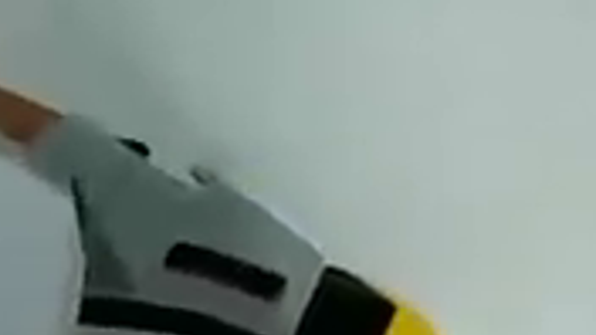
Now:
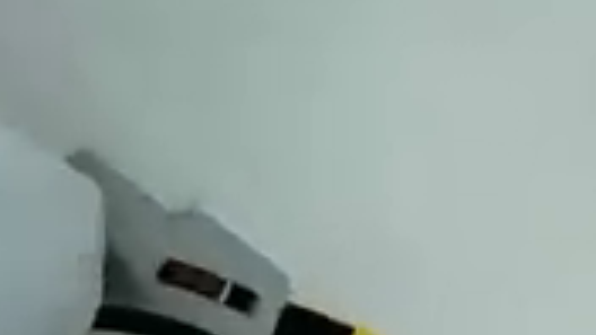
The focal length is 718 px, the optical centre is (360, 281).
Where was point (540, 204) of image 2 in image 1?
[584, 153]
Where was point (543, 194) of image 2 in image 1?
[589, 143]
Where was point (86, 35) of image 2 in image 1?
out of view
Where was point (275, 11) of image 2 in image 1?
out of view
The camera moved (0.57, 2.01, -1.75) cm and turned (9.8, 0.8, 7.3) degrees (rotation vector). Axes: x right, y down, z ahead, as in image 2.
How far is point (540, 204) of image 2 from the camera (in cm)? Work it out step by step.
Match in image 1: (584, 153)
Lens distortion: too large to triangulate
Estimated depth ≈ 33.1 cm
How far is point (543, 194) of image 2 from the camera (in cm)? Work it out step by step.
Match in image 1: (589, 143)
Lens distortion: too large to triangulate
Estimated depth ≈ 33.2 cm
